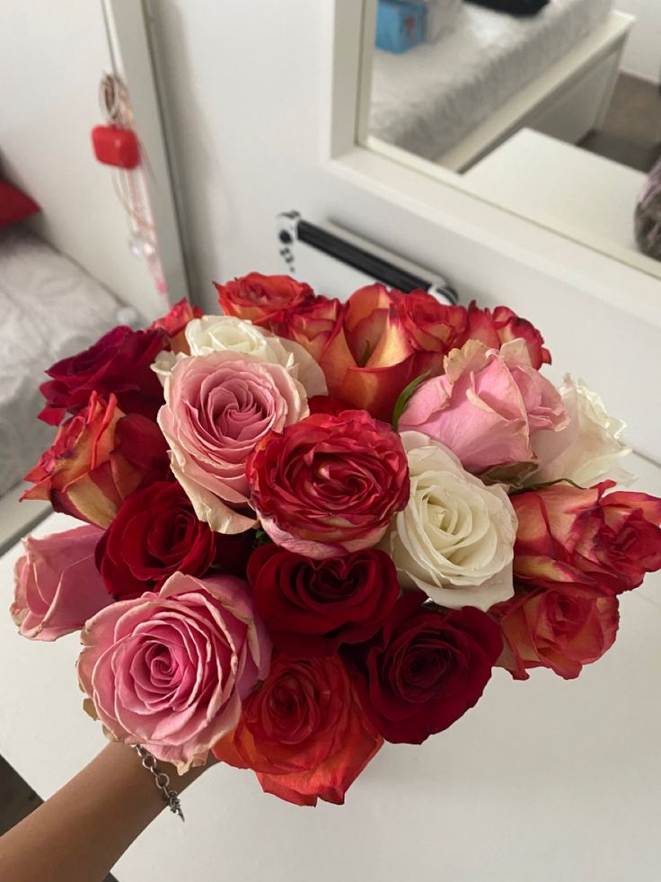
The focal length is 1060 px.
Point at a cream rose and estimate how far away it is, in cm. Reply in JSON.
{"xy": [452, 530], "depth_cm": 39.3}
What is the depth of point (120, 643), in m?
0.381
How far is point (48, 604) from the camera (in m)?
0.430
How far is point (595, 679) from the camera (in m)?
0.567
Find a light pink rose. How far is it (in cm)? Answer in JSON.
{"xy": [175, 666], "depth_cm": 37.5}
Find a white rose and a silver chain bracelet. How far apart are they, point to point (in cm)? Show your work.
White rose: at (245, 344), depth: about 43.4 cm
Silver chain bracelet: at (160, 780), depth: about 46.7 cm
Offset in the image plane: about 19.2 cm
Depth offset = 46.7 - 43.4 = 3.3 cm
Distance = sqrt(offset in the image plane^2 + depth offset^2) = sqrt(19.2^2 + 3.3^2) = 19.5 cm
